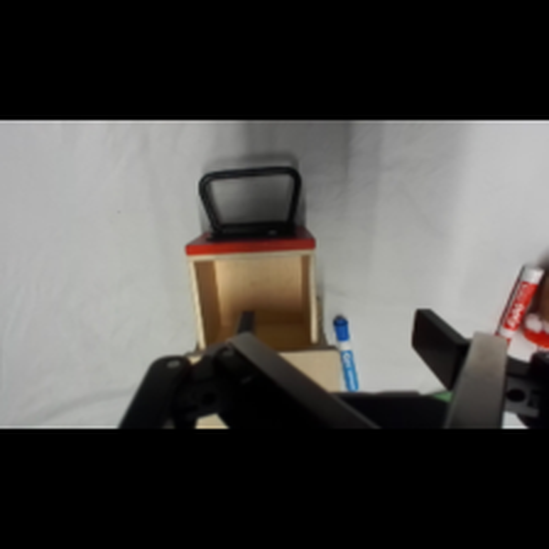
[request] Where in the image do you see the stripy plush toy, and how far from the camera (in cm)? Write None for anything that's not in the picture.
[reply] None
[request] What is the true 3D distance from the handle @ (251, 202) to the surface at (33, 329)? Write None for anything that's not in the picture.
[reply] approx. 33.3 centimeters
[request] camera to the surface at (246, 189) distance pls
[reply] approx. 33.0 centimeters
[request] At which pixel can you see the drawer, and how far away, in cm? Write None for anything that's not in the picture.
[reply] (253, 295), 36.7 centimeters
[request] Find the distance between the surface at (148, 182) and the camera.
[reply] approx. 32.6 centimeters
